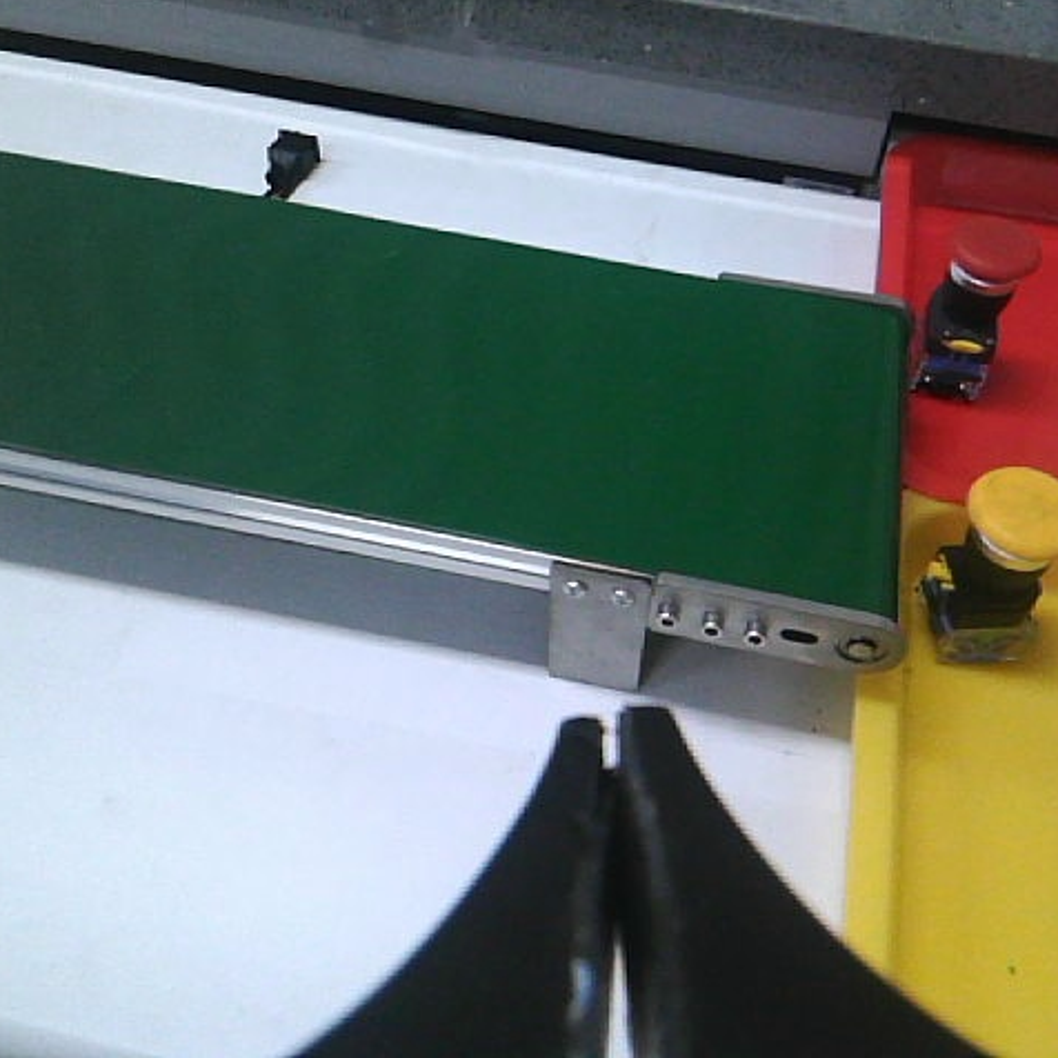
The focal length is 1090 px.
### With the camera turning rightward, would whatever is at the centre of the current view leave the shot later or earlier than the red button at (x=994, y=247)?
earlier

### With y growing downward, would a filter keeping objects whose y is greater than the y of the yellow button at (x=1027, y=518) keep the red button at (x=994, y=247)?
no

